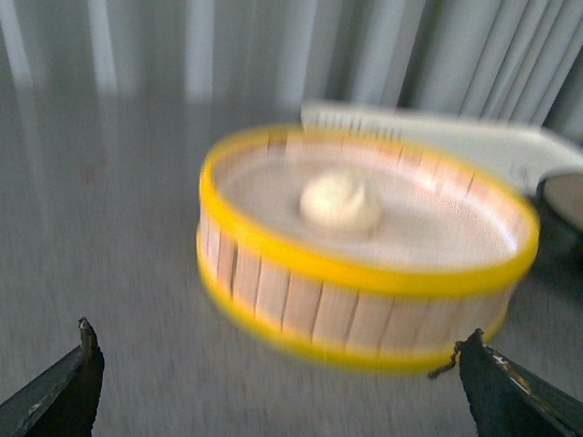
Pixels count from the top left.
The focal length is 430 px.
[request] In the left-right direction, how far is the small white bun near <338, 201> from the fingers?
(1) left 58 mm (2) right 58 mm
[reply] 2
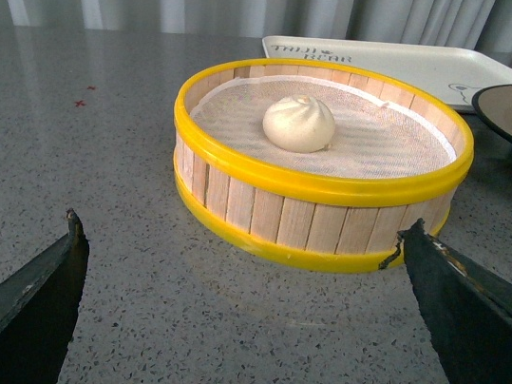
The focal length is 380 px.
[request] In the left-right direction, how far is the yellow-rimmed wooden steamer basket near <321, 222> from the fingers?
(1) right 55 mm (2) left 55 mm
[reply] 1
